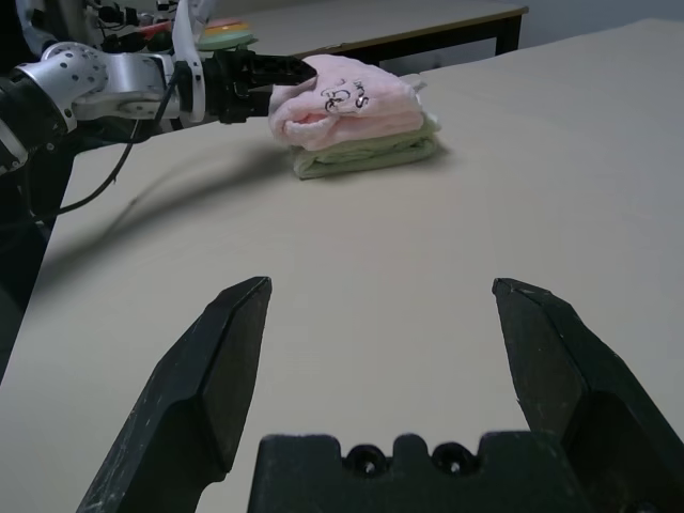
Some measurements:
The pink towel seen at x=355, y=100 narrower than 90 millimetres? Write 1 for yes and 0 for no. 0
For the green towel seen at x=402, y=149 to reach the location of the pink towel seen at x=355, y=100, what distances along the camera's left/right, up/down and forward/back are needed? left: 57 millimetres, then up: 34 millimetres, then back: 60 millimetres
